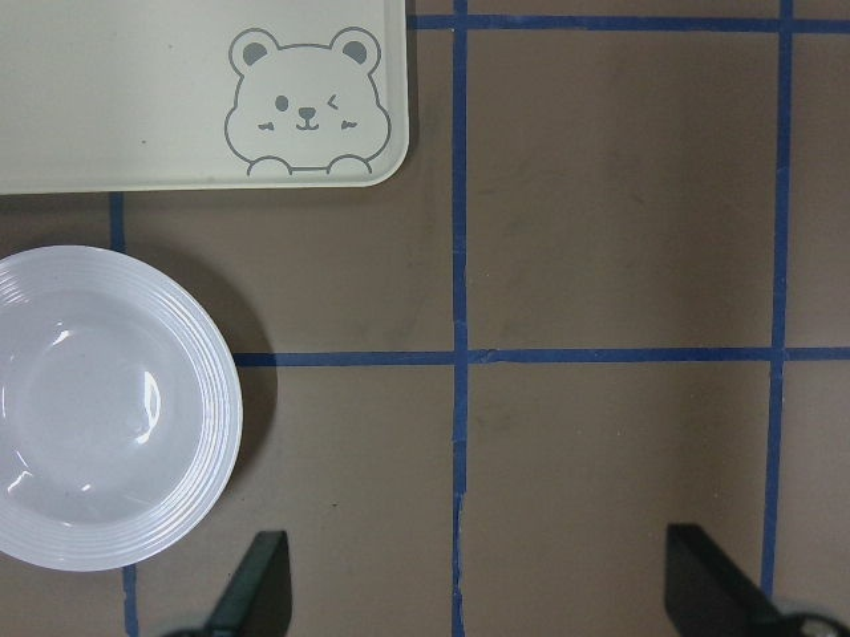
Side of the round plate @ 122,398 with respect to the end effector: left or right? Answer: left
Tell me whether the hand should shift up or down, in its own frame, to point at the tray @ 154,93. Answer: up
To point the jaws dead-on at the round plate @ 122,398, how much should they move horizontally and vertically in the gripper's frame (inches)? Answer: 9.2 inches left / 1.3 inches down
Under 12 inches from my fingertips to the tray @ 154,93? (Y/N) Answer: N
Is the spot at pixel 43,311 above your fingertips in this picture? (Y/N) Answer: Y
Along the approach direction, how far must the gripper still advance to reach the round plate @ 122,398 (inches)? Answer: 11.2 inches
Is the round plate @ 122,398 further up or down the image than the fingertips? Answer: up
